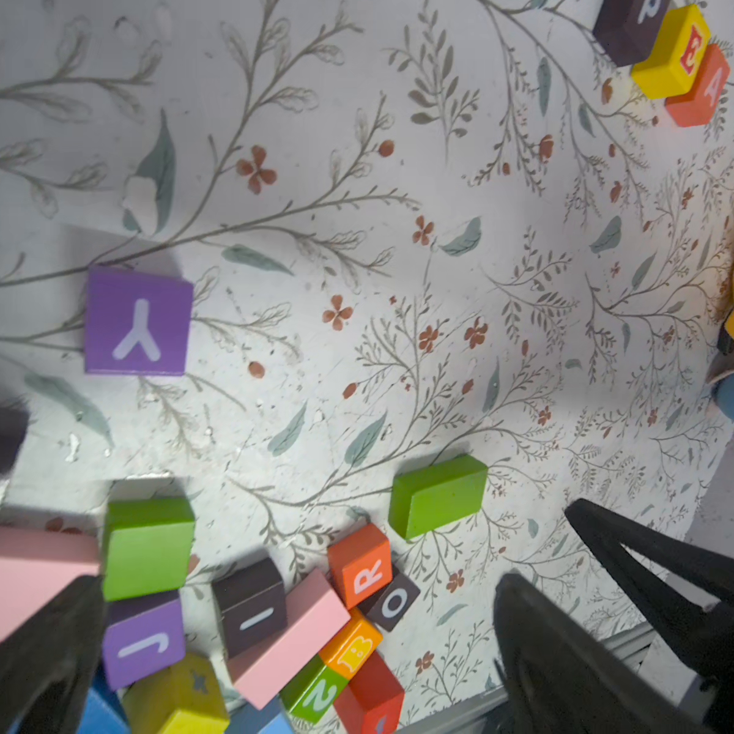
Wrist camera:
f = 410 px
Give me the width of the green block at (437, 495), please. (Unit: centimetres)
around 3.3cm
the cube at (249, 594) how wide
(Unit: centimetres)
around 2.9cm
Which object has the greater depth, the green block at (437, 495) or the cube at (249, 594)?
the green block
